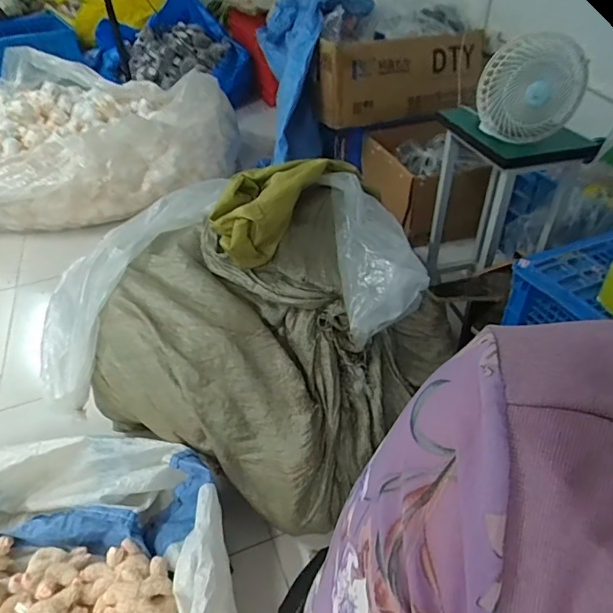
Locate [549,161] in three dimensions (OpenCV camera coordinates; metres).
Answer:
(0.543, -0.324, 1.035)

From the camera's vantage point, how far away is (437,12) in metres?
1.751

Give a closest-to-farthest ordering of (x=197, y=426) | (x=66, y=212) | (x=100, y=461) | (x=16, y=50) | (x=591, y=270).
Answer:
(x=591, y=270), (x=197, y=426), (x=100, y=461), (x=66, y=212), (x=16, y=50)

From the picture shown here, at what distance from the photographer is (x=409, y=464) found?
0.203m

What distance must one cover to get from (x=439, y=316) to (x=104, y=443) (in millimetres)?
773

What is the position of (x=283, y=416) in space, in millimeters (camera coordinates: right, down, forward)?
(-45, 215, 901)

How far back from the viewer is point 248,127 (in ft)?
8.419

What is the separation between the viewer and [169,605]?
2.577 ft

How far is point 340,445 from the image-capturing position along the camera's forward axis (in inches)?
37.75

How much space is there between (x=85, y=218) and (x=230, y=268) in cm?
113.2

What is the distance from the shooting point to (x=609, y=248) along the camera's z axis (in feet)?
2.648

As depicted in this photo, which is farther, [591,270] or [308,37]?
[308,37]

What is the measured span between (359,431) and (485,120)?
0.745m

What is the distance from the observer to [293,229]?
1026 mm

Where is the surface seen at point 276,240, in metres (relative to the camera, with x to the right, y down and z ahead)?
(-0.064, -0.142, 0.995)

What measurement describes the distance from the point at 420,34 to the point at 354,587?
6.410 feet

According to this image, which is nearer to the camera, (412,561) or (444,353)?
(412,561)

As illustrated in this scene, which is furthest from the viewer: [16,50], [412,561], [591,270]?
[16,50]

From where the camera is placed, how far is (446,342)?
3.461 feet

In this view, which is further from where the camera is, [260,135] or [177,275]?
[260,135]

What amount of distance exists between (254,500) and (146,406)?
286mm

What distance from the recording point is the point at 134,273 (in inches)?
40.07

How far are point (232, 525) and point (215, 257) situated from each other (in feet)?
1.903
